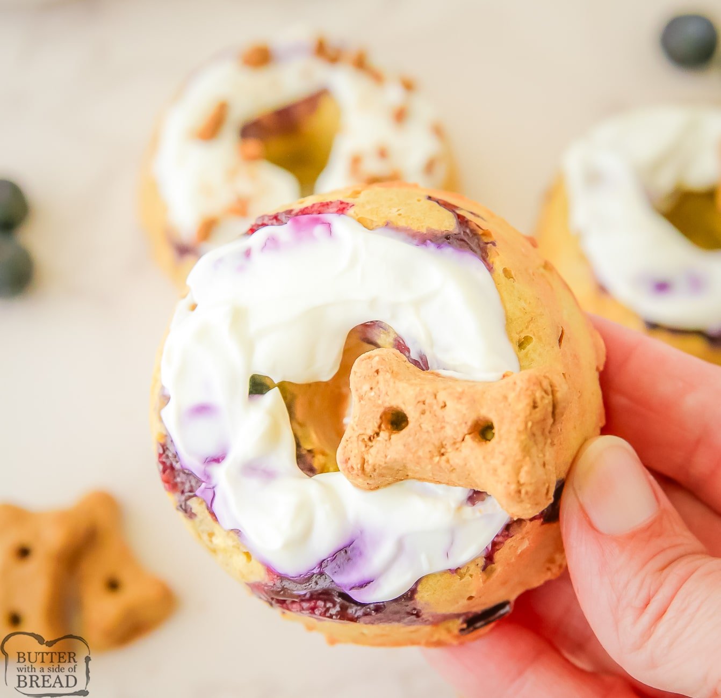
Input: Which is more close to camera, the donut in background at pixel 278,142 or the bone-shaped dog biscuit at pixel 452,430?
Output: The bone-shaped dog biscuit, by the look of it.
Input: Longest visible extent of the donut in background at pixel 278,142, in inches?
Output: Around 3 inches, longest side.
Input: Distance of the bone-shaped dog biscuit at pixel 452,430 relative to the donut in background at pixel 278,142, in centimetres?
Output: About 17 centimetres apart.
